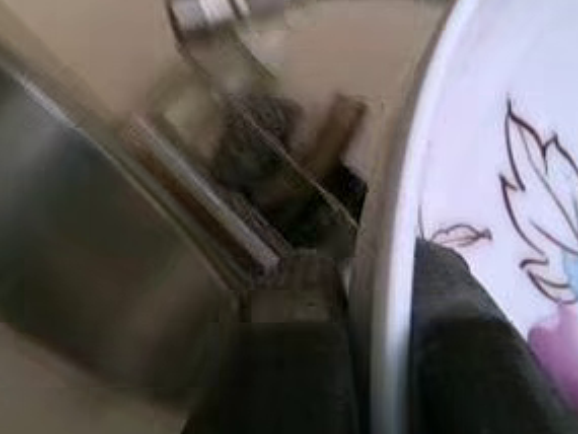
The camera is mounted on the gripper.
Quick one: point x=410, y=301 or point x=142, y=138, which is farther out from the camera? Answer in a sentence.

In terms of distance to the camera, between point x=142, y=138 and point x=410, y=301 the larger belongs to point x=142, y=138.

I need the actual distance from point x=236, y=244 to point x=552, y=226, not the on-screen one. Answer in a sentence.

The distance of point x=236, y=244 from point x=552, y=226 is about 477 mm.

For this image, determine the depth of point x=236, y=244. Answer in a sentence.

From the lens, point x=236, y=244 is about 610 mm away.

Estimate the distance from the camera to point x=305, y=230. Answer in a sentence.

The camera depth at point x=305, y=230 is 607 mm.

